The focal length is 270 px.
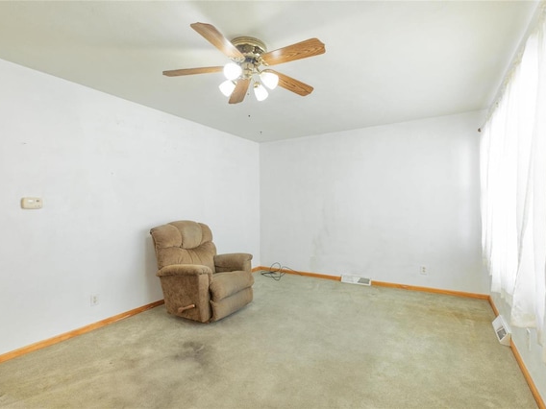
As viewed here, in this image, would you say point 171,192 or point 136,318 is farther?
point 171,192

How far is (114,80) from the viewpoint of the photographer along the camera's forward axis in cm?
267

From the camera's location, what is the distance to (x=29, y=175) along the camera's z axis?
2.50 metres

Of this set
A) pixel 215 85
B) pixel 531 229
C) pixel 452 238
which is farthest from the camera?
pixel 452 238

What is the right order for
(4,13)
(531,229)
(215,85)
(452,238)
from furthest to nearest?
1. (452,238)
2. (215,85)
3. (4,13)
4. (531,229)

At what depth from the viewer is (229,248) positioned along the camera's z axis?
4.57m

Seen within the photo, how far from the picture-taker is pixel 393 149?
398cm

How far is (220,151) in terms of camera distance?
14.7ft

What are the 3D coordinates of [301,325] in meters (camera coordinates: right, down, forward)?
(0.30, 1.26, 2.79)

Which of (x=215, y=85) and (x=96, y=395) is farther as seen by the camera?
(x=215, y=85)

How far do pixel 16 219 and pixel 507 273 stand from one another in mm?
3979

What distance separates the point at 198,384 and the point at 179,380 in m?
0.16

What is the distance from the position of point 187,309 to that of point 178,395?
3.46 ft

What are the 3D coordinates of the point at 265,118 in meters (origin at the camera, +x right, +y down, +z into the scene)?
(-0.09, -1.19, 3.74)

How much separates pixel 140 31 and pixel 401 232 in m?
3.84

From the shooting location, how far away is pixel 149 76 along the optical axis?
2561mm

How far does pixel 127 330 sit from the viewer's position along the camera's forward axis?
9.21 ft

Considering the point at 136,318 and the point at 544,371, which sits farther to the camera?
the point at 136,318

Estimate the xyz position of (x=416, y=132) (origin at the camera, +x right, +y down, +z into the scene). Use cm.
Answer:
(208, -103, 381)

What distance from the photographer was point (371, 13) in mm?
1647

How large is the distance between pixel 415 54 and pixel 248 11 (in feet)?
4.43

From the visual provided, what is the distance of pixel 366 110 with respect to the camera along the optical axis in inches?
134

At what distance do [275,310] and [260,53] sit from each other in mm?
2663
